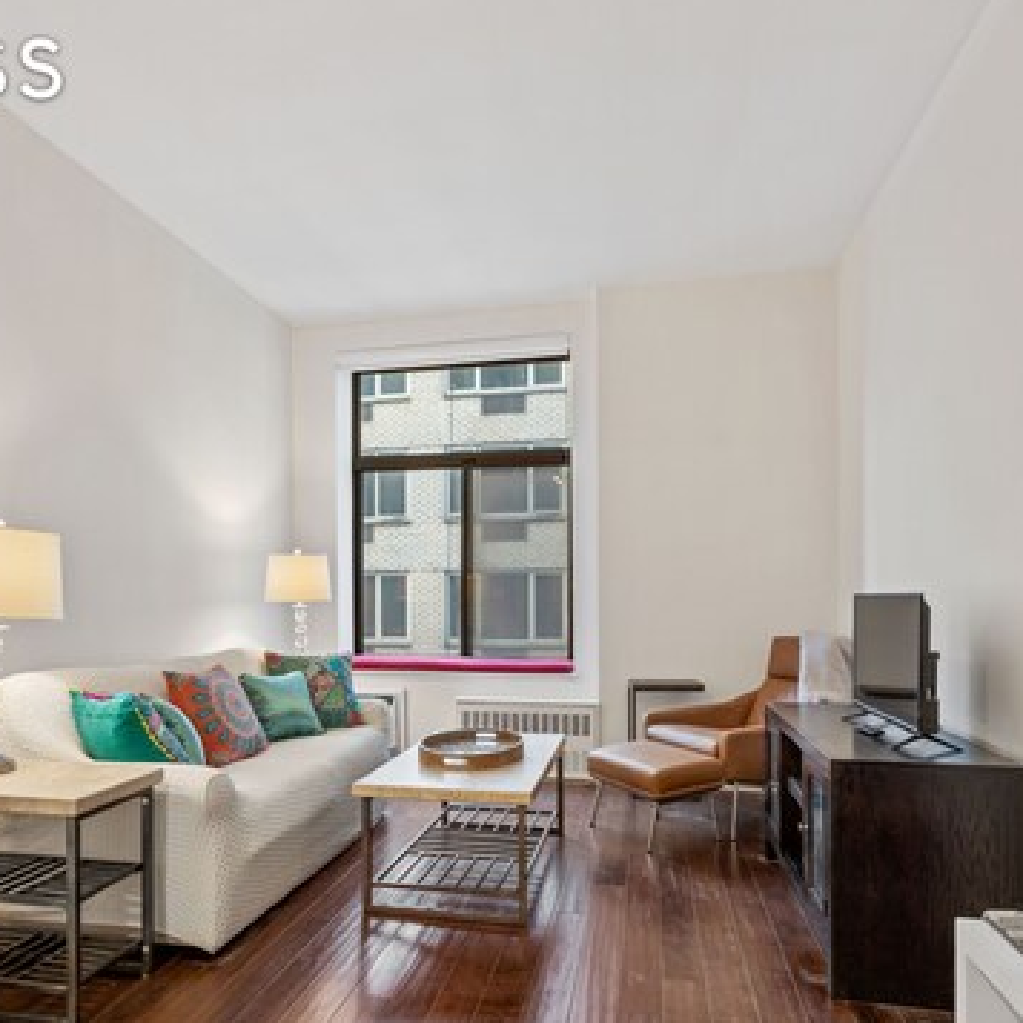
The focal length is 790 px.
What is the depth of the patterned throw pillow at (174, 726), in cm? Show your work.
Edge pixels: (155, 697), (194, 765)
Actual size ≈ 27.8 cm
Size in the image = √((194 - 155)² + (765 - 697)²) = 78 px
Distance from the camera = focal length · actual size / size in the image = 790 · 27.8 / 78 = 281.6 cm
